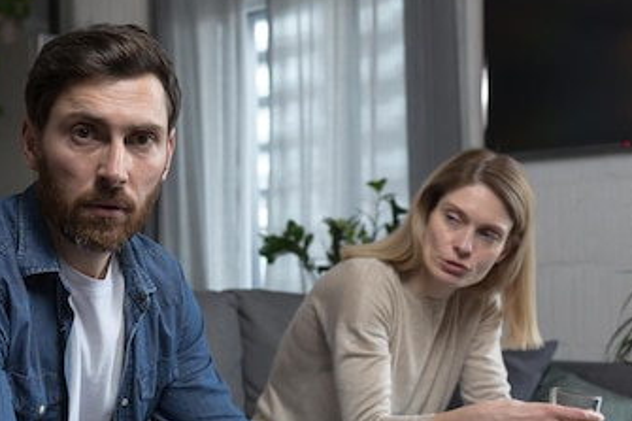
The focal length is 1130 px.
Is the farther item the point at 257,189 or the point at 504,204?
the point at 257,189

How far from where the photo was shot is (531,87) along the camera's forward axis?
12.5 feet

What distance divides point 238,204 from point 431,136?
1073 millimetres

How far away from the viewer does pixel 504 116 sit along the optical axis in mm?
3870

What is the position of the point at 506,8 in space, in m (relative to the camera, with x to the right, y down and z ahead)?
(0.64, -0.68, 3.87)

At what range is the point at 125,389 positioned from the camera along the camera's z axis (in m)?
1.56

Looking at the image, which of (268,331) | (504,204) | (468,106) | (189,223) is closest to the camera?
(504,204)

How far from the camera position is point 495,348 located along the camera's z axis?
92.9 inches

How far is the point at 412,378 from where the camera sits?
220cm

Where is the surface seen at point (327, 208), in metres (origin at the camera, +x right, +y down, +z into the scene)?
(0.04, -0.01, 4.31)

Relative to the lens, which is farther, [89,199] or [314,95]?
[314,95]

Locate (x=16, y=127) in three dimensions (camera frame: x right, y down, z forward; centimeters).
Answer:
(-138, -38, 517)

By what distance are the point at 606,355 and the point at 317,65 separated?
62.1 inches

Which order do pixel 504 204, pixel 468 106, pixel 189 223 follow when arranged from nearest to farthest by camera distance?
pixel 504 204, pixel 468 106, pixel 189 223

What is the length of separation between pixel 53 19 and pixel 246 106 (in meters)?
1.59

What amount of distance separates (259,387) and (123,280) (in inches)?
42.2

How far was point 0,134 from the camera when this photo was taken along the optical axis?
208 inches

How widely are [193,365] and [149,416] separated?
0.10m

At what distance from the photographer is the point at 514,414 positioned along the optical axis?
184 centimetres

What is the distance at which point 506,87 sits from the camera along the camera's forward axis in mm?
3865

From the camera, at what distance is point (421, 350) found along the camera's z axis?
222cm

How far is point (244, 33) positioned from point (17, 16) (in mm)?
1410
